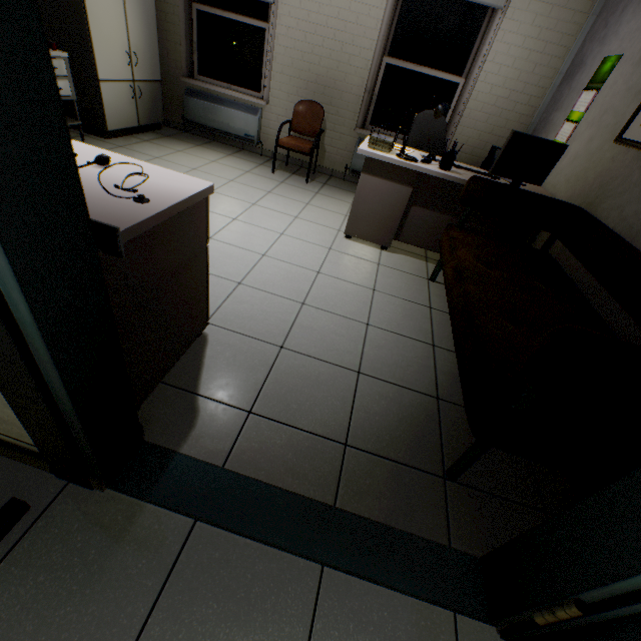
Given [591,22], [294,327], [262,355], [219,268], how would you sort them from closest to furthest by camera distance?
[262,355]
[294,327]
[219,268]
[591,22]

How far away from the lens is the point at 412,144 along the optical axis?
393 centimetres

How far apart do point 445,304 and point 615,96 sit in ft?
7.18

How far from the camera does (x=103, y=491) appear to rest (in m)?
1.20

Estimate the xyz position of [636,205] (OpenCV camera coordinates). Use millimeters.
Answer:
(2059, -747, 2088)

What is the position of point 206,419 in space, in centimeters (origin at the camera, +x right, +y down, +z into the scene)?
(-54, 47, 152)

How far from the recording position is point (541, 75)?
392cm

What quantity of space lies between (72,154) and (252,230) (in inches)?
98.5

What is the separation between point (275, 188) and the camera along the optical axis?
13.6 ft

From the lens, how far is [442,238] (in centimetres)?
277

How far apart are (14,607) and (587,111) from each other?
4.84 m

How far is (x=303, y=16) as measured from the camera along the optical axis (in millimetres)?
4090

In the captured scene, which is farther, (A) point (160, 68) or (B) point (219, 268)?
(A) point (160, 68)

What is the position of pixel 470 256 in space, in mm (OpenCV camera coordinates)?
(1085, -461, 2322)

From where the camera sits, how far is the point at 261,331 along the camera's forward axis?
206cm

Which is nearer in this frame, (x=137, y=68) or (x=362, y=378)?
(x=362, y=378)

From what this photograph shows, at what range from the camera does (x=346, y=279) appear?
278cm

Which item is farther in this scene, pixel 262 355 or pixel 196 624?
pixel 262 355

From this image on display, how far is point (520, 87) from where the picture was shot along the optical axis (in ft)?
13.2

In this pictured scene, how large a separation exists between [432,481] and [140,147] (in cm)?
498

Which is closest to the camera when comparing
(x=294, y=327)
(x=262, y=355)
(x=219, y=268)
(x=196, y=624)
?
(x=196, y=624)

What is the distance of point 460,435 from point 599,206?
2.11 m

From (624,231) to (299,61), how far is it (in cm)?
436
